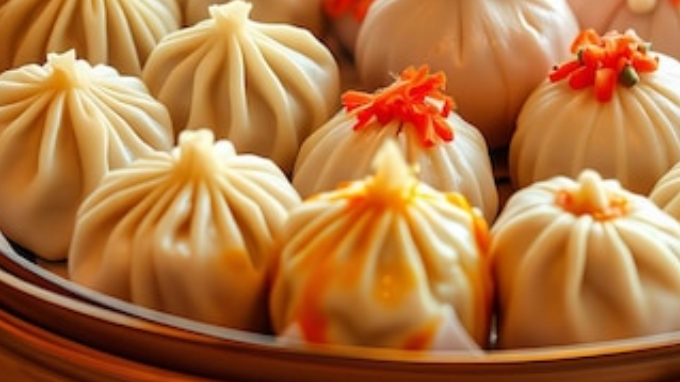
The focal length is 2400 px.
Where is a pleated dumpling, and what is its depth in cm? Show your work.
Pixel: (186, 233)
Edges: (71, 244), (299, 203)
Apparent size = √((299 − 71)² + (244 − 203)²) = 232 px
Real size ≈ 5.7 cm
Depth = focal length × real size ÷ apparent size = 2400 × 5.7 ÷ 232 = 59.0 cm
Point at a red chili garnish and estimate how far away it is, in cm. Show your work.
Pixel: (606, 62)
Edges: (551, 73), (655, 56)
Apparent size = √((655 − 551)² + (73 − 56)²) = 105 px
Real size ≈ 2.8 cm
Depth = focal length × real size ÷ apparent size = 2400 × 2.8 ÷ 105 = 64.0 cm
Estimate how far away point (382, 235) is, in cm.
55.7
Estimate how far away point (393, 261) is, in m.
0.554
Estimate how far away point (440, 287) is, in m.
0.558
